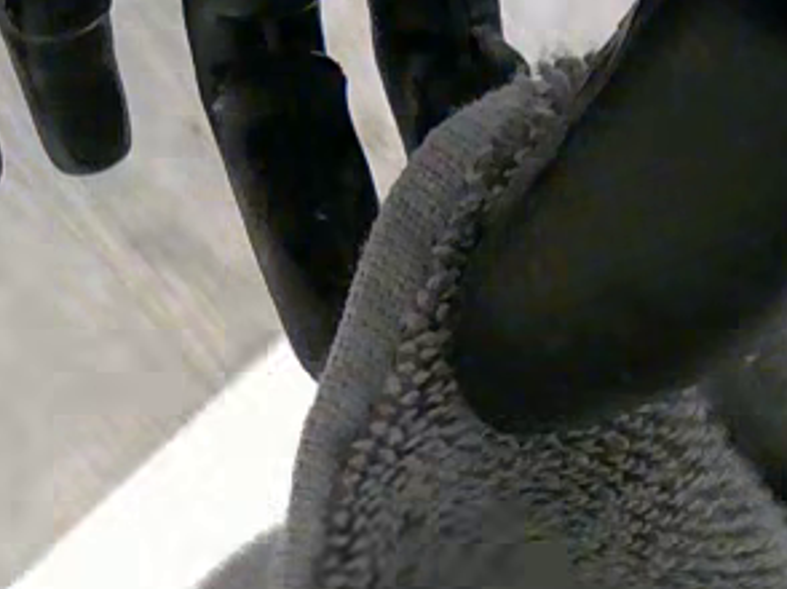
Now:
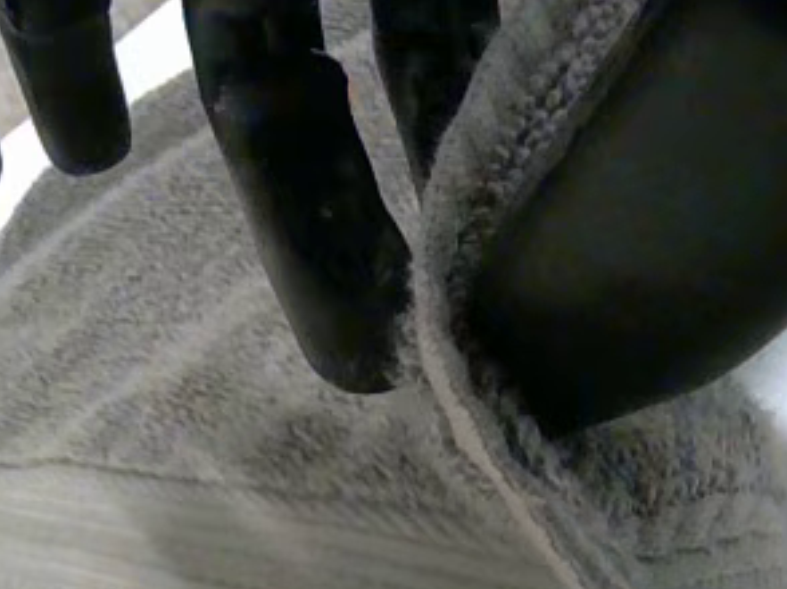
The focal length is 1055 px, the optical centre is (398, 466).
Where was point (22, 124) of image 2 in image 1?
[129, 479]
